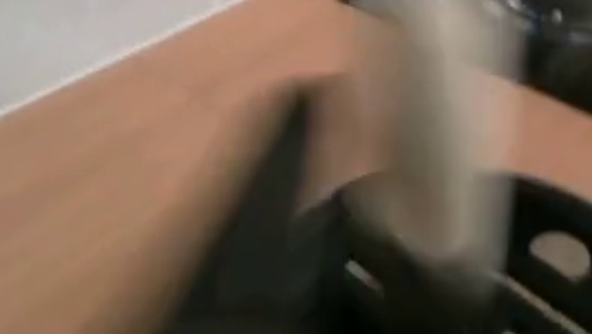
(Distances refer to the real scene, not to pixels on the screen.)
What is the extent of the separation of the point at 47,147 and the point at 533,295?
0.479m

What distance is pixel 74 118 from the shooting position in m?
0.628

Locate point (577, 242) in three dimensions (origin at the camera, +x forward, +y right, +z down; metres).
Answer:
(0.216, 0.088, 0.024)

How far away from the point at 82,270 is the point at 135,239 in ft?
0.122

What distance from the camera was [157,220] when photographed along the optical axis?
52.6 centimetres

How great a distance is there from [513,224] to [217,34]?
539 mm

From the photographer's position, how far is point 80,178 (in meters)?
0.569

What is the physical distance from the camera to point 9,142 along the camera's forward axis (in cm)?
61.3

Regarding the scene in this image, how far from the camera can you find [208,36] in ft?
2.361

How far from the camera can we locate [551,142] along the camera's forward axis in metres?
0.554

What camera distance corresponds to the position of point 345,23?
2.384 feet

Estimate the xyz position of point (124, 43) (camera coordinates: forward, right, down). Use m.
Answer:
(0.717, -0.157, -0.119)

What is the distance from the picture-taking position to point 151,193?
547mm

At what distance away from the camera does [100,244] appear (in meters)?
0.515

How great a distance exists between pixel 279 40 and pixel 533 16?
250 mm

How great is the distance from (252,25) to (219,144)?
0.195m

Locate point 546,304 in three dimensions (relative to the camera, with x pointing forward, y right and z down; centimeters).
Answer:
(19.9, 7.1, 3.9)
